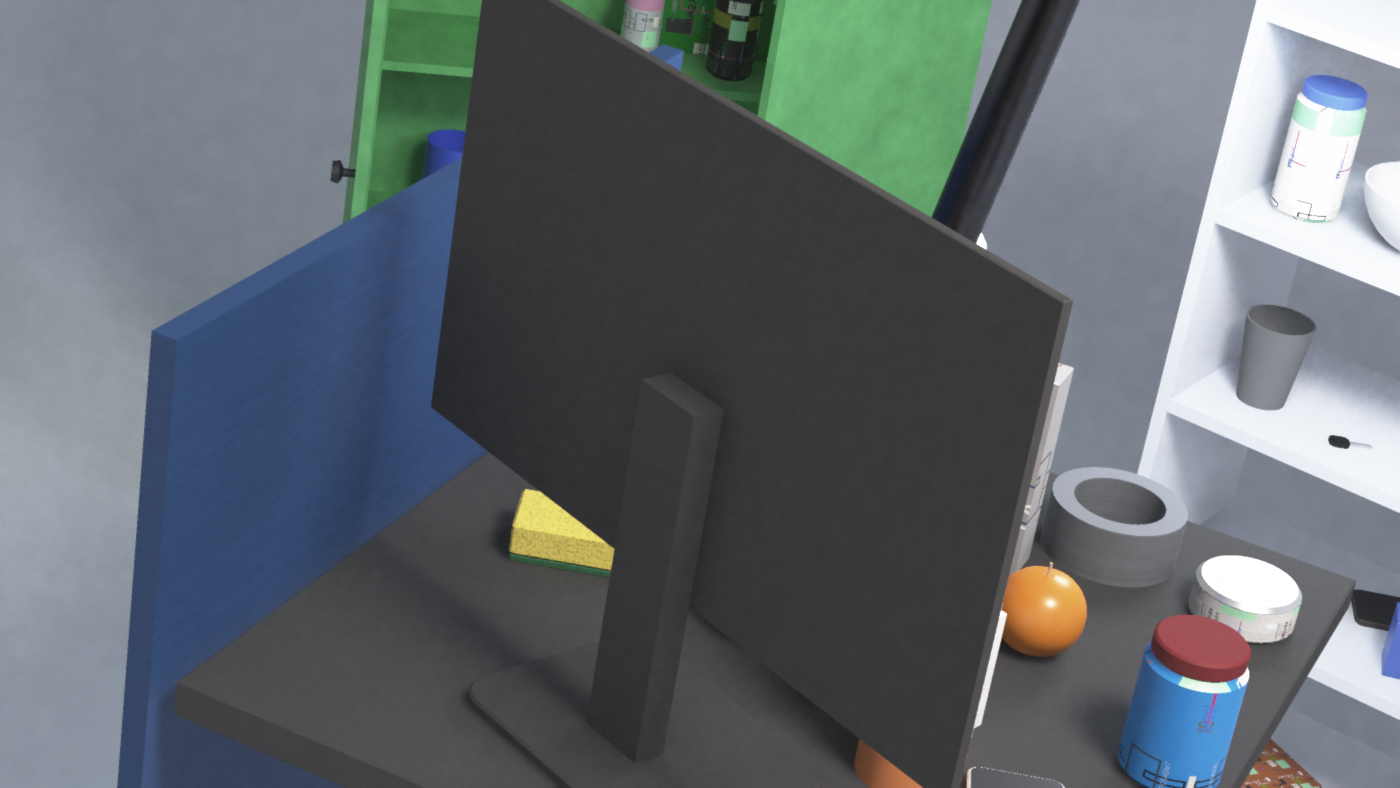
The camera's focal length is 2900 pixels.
the jar at pixel column 1185, row 704 distance from lens = 6.6 feet
depth of point column 514, row 524 = 7.2 feet
distance from camera to point column 1204, row 22 = 20.2 feet
point column 961, row 543 depth estimate = 5.7 feet
point column 696, row 685 range from camera = 6.8 feet
point column 224, row 545 depth estimate = 6.7 feet
